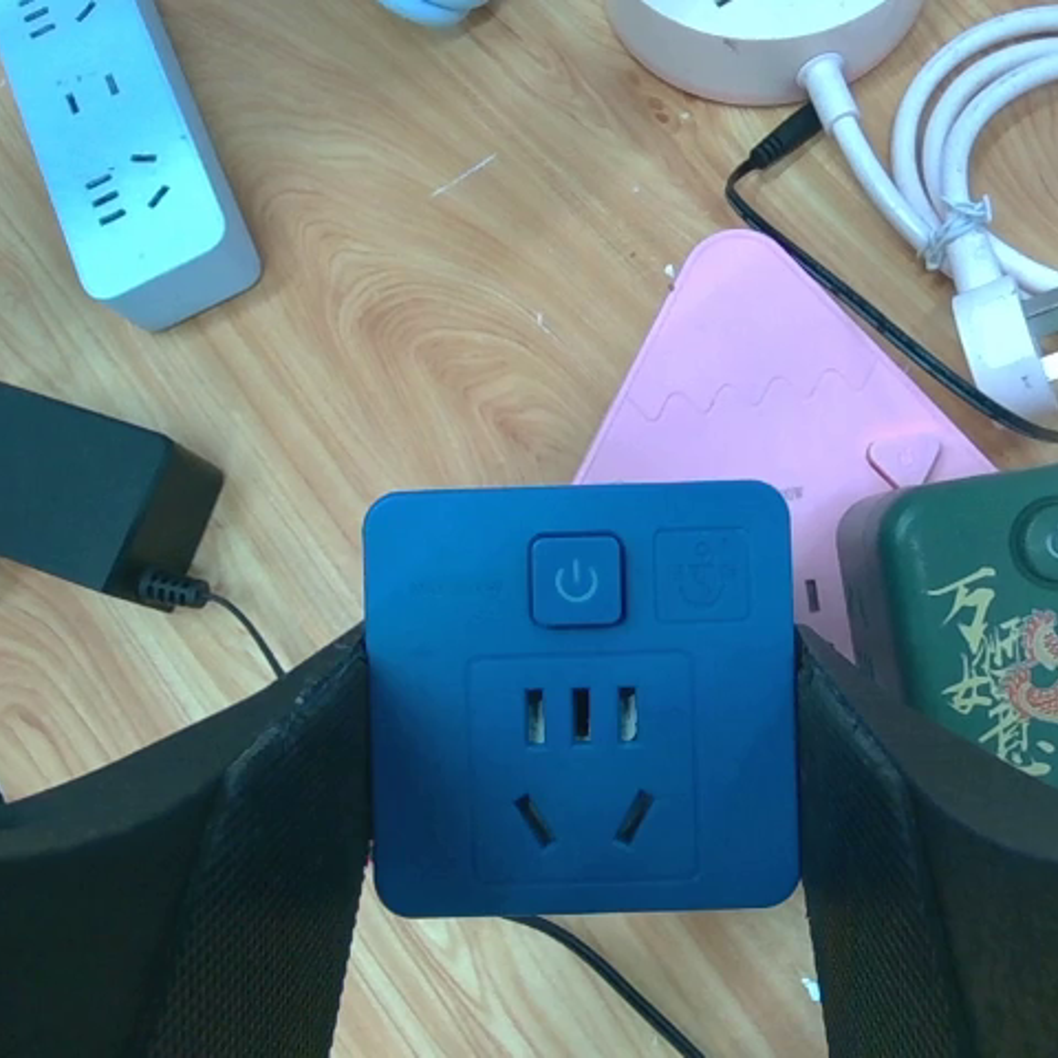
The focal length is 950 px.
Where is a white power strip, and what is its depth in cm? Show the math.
Position in the image: (164, 254)
Endpoints: (43, 177), (199, 114)
Span in pixels = sqrt((199 - 43)^2 + (177 - 114)^2) = 168 px
Actual span: about 4.7 cm
Distance from the camera = focal length * actual span / span in pixels = 950 * 4.7 / 168 = 26.6 cm
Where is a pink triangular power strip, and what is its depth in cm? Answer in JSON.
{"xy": [768, 397], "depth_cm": 21.9}
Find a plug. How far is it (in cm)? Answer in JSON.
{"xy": [60, 490], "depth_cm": 24.3}
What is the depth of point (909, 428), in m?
0.216
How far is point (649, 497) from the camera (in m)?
0.128
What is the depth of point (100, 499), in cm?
24.1
